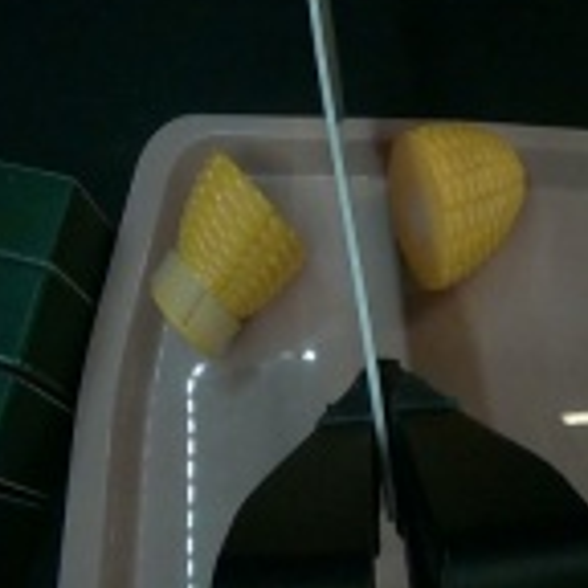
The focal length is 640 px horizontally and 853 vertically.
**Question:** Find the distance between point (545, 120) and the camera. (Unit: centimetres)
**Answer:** 22.0

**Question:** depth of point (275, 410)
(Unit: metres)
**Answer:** 0.211

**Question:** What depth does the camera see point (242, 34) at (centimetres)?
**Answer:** 25.3

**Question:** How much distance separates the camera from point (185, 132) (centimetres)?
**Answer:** 23.5

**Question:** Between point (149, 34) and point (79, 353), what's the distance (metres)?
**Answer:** 0.102

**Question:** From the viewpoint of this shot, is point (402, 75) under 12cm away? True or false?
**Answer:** false

